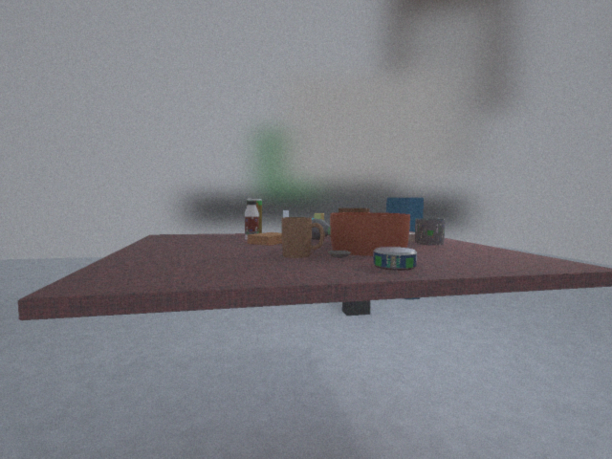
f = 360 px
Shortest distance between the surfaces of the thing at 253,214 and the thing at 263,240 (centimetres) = 5.1
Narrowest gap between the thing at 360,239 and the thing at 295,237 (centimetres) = 6.9
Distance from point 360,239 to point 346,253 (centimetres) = 5.9
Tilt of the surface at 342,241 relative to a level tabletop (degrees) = 84
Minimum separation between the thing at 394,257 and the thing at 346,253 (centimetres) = 8.6
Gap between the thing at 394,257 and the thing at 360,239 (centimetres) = 8.4
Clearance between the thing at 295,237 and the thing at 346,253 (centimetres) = 2.2
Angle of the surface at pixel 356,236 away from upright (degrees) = 4
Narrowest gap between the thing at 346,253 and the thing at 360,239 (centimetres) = 1.6
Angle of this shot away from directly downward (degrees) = 85
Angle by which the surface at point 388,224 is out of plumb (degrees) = 1
